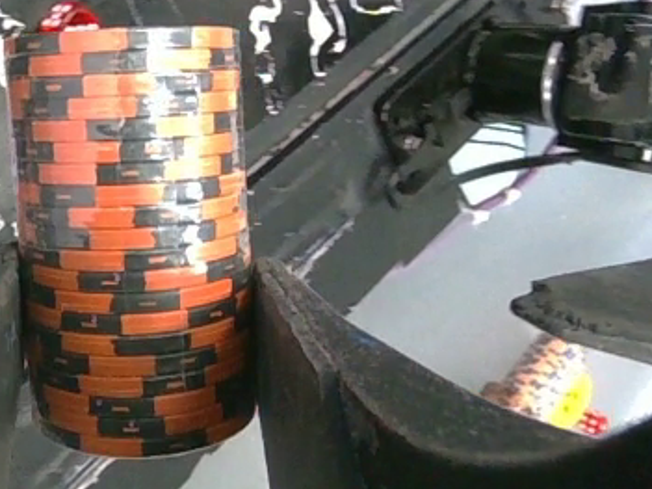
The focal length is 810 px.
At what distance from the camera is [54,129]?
0.115 metres

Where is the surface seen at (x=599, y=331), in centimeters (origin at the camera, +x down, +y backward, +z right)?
(1.6, -16.9, 5.1)

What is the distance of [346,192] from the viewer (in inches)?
19.25

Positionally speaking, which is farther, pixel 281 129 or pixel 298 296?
pixel 281 129

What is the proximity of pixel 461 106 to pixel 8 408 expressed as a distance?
18.01 inches

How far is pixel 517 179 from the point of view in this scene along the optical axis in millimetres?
623

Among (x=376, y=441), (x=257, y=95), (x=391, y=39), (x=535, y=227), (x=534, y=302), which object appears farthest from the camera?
(x=535, y=227)

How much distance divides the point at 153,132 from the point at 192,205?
0.042 ft

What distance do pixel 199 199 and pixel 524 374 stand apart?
0.592 meters

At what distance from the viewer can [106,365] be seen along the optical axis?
0.393ft

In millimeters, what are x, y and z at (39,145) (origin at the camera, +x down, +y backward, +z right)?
(-15, -117, -44)

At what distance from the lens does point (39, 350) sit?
12.4cm

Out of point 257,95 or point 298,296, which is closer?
point 298,296

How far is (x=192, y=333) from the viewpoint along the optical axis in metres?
0.123

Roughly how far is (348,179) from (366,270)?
65 mm

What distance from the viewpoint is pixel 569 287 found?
0.590 ft

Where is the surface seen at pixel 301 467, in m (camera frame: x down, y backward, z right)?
(0.027, -0.101, -0.003)

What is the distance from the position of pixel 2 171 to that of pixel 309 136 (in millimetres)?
187

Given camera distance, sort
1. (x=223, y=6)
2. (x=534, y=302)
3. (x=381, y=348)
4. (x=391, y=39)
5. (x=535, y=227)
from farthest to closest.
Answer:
(x=535, y=227) → (x=391, y=39) → (x=223, y=6) → (x=534, y=302) → (x=381, y=348)

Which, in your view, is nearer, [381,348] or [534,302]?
[381,348]

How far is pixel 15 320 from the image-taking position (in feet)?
0.391

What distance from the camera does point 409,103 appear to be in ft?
1.650
